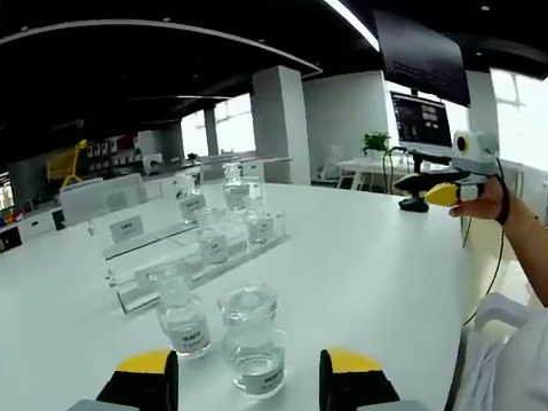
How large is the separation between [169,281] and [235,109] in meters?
5.868

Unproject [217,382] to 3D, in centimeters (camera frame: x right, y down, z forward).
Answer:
(-4.5, 15.1, 16.2)

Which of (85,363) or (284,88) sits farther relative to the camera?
(284,88)

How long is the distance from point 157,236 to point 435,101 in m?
1.234

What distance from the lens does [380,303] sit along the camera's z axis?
0.841ft

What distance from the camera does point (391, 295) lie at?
269 millimetres

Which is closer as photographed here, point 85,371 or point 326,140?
point 85,371

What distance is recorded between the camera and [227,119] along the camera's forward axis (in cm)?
564.3

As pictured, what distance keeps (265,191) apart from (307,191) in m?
0.173

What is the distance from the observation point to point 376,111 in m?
4.228

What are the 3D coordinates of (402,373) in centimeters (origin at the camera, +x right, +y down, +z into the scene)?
(11.9, 14.1, 15.2)

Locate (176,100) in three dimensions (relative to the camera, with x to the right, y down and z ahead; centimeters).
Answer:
(-238.8, -276.7, 543.4)

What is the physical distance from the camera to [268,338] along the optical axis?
145mm

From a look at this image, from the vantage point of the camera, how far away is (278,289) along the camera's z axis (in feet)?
1.018

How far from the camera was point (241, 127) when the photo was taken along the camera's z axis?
17.868 feet

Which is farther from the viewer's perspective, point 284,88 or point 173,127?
point 173,127

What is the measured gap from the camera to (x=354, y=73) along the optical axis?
14.139ft

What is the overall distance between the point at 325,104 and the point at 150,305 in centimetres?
534.1

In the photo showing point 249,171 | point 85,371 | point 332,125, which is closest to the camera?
point 85,371

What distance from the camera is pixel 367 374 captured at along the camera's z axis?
69mm

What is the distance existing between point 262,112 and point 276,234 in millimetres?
4373

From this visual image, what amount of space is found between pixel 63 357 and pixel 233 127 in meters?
5.841

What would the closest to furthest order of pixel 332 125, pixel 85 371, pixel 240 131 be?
1. pixel 85 371
2. pixel 332 125
3. pixel 240 131
